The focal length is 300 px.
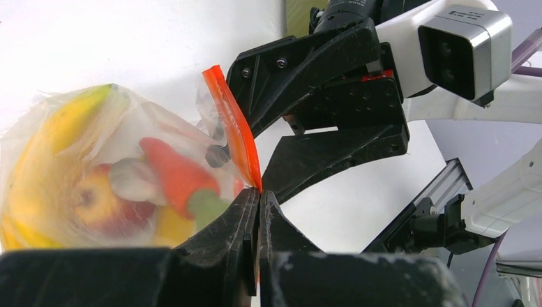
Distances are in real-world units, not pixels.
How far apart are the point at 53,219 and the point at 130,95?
0.541ft

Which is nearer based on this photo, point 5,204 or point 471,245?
point 5,204

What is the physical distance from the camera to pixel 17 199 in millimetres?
272

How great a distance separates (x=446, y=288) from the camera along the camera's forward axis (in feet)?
0.10

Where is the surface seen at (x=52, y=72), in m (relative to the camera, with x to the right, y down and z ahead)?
(-0.245, -0.091, 0.337)

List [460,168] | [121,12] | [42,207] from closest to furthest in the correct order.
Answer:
[42,207] < [121,12] < [460,168]

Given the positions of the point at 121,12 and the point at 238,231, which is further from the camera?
the point at 121,12

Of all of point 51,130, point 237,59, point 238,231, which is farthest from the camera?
point 51,130

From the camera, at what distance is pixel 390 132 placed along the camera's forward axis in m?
0.22

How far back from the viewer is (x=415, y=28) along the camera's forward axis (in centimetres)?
19.2

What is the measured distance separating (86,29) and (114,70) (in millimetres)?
59

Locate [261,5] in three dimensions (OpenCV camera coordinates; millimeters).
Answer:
(-17, -269, 555)

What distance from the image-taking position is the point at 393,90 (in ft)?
0.66

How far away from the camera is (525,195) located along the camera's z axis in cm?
38.8

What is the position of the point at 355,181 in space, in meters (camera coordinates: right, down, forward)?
(0.157, 0.053, 0.561)

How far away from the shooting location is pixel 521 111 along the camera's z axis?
0.28 m

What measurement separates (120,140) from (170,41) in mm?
185

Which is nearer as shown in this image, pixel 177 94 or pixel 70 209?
pixel 70 209

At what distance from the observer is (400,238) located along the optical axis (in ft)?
1.89

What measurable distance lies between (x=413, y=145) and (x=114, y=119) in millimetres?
633

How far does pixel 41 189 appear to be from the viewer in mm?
278

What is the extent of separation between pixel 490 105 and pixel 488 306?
0.63 m

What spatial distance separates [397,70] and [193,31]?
345mm
